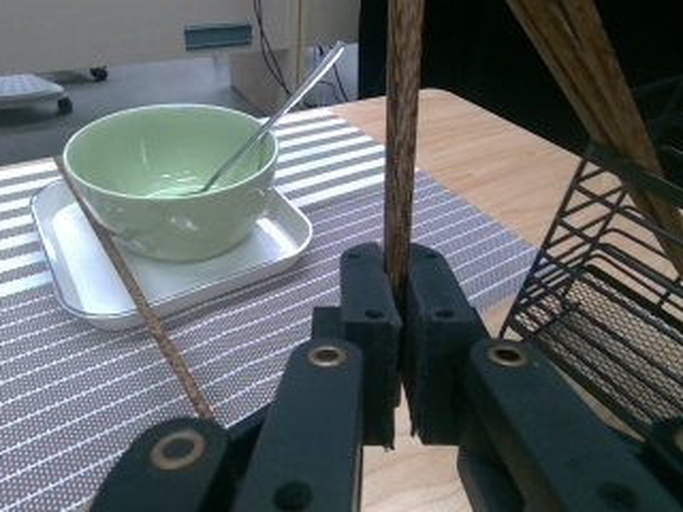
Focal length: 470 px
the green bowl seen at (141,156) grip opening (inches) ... 4.0
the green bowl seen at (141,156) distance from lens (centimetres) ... 31.1
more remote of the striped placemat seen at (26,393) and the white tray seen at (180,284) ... white tray
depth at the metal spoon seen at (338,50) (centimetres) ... 30.0
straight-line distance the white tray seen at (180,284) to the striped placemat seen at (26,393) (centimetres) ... 9.3
